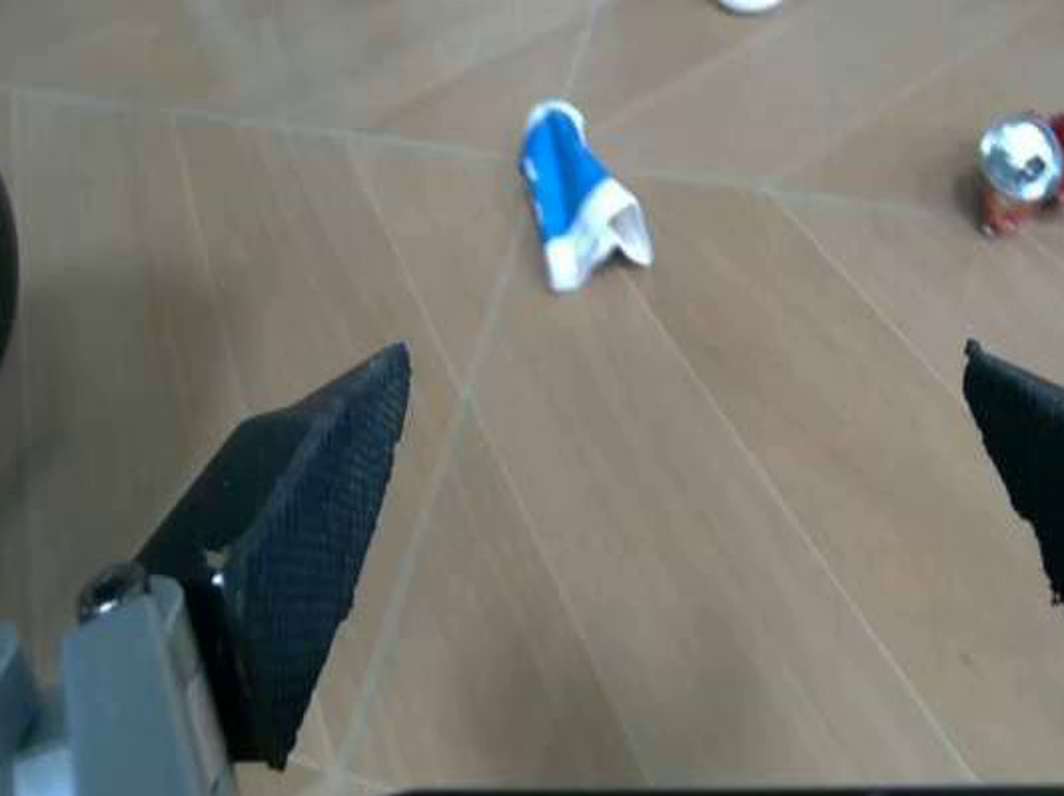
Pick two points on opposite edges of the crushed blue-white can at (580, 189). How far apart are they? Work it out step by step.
Real span ~ 6.6 cm
Opposite edges: (530, 205), (616, 179)
Apparent span = sqrt((616 - 530)**2 + (205 - 179)**2) = 90 px
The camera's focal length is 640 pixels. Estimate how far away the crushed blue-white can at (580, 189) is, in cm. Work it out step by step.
Depth = focal length * real span / apparent span = 640 * 6.6 / 90 = 46.9 cm
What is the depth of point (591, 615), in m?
0.386
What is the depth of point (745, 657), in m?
0.369
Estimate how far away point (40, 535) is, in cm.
42.9
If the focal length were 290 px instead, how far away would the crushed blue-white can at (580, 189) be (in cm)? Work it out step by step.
Depth = focal length * real span / apparent span = 290 * 6.6 / 90 = 21.3 cm
